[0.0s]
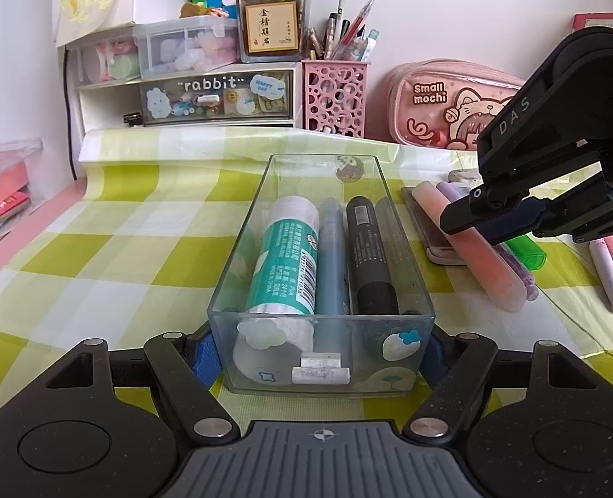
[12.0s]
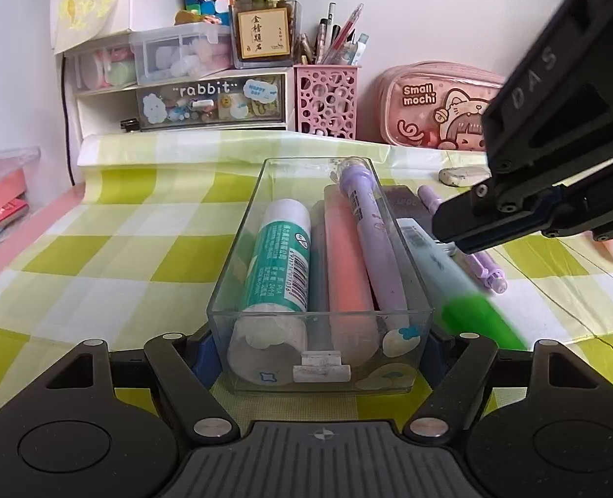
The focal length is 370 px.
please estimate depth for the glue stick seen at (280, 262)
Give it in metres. ~0.156 m
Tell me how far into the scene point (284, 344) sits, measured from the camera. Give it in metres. ~0.118 m
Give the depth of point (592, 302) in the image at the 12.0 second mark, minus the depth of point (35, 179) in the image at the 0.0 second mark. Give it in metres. -0.301 m
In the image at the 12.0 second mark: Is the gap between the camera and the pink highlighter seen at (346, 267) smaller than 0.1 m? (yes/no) no
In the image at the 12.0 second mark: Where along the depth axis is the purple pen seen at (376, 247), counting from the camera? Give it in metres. ~0.157 m
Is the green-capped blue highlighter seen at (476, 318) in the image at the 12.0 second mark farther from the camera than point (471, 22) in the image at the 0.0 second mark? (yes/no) no
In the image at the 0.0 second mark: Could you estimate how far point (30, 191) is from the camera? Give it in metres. ~0.467 m
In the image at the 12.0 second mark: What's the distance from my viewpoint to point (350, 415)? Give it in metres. ~0.122 m
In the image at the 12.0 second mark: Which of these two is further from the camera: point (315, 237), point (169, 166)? point (169, 166)
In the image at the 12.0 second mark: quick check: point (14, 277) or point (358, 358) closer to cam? point (358, 358)
